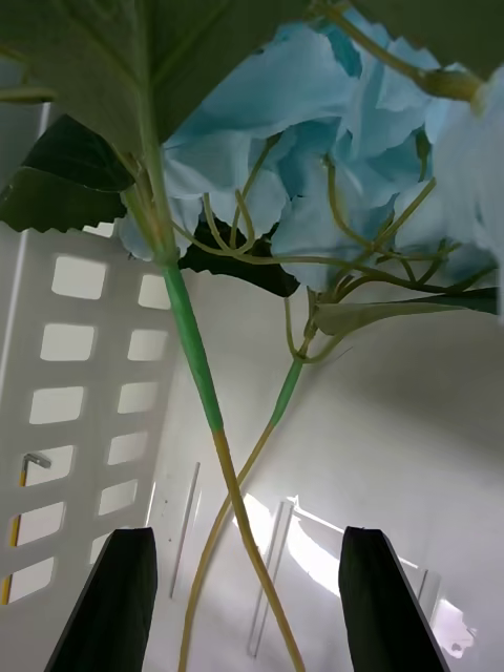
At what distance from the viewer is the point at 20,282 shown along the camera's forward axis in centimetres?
14.5

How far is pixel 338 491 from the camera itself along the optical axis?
0.562 ft

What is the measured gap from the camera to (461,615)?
5.79 inches

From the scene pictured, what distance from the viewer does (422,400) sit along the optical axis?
15.6 cm

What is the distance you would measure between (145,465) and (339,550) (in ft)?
0.343

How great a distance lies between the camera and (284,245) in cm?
13.5

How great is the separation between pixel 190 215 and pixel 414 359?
0.099 metres

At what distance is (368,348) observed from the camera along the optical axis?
0.546 feet

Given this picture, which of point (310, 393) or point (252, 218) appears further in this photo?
point (310, 393)

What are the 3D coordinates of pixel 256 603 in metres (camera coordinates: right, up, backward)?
(0.003, -0.124, -0.189)

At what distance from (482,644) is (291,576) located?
74mm

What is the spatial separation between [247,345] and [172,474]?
8.1 cm

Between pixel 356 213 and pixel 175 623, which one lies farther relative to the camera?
pixel 175 623

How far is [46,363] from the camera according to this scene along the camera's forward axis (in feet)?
0.524

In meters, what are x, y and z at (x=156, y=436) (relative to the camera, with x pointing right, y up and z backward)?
(-0.049, -0.053, -0.216)

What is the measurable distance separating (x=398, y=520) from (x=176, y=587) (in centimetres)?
12.4

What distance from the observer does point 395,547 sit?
158mm

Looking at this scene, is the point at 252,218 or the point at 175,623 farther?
the point at 175,623

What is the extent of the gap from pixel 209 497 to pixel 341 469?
7.1 cm

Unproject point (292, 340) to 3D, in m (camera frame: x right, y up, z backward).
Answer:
(0.019, -0.002, -0.182)

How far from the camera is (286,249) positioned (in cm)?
13.4
